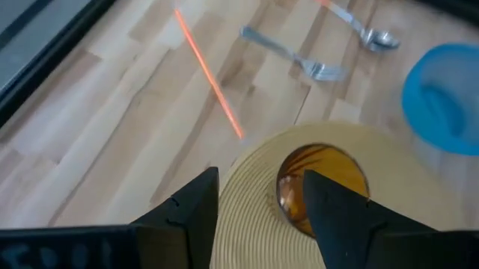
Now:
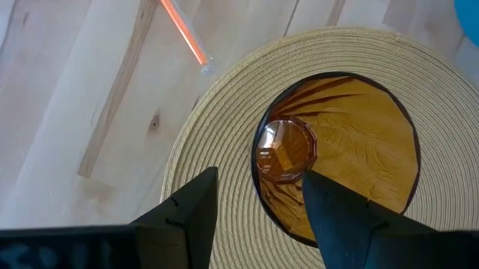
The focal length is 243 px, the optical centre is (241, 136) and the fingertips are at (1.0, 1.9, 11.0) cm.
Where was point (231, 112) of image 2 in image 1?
[257, 169]
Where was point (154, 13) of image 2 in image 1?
[214, 104]
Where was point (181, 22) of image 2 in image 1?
[230, 112]
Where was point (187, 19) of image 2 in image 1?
[234, 110]
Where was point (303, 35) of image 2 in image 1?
[305, 124]
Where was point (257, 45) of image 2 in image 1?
[276, 129]
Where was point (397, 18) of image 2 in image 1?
[368, 118]
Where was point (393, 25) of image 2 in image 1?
[365, 122]
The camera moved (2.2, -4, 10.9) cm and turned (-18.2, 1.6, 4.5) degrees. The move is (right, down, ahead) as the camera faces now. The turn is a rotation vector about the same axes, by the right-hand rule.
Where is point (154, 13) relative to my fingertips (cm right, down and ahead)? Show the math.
Match in image 1: (214, 104)
Lens distortion: small
Corrected for the turn = (214, 104) rotated by (18.2, -1.6, -4.5) degrees = (198, 22)
Parallax in x = 198 − 154 = 44 px
Pixels from centre = 198 − 241 = -43 px
Depth = (focal length × move right − pixels from centre × move ahead) / parallax = (243 × 2.2 − (-43) × 10.9) / 44 = (534.6 − (-468.7)) / 44 = 1003.3 / 44 = 22.8 cm
Right of the camera ≈ -8.2 cm
Down from the camera ≈ -11.8 cm
From the fingertips = (right, down, depth) − fingertips = (-8.2, -11.8, 22.8) − (1.0, 1.9, 11.0) = (-9.2, -13.7, 11.8) cm
Between the fingers? no
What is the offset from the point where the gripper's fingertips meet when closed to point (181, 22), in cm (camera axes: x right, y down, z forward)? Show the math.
Match in image 1: (230, 112)
Lens distortion: small
Corrected for the turn = (230, 112) rotated by (18.2, -1.6, -4.5) degrees = (217, 30)
Parallax in x = 217 − 181 = 36 px
Pixels from centre = 217 − 241 = -24 px
Depth = (focal length × move right − pixels from centre × move ahead) / parallax = (243 × 2.2 − (-24) × 10.9) / 36 = (534.6 − (-261.6)) / 36 = 796.2 / 36 = 22.1 cm
Right of the camera = (x − centre x) × depth / focal length = (181 − 241) × 22.1 / 243 = -5.5 cm
Down from the camera = (y − centre y) × depth / focal length = (22 − 136) × 22.1 / 243 = -10.4 cm
From the fingertips = (right, down, depth) − fingertips = (-5.5, -10.4, 22.1) − (1.0, 1.9, 11.0) = (-6.5, -12.3, 11.1) cm
Between the fingers? no
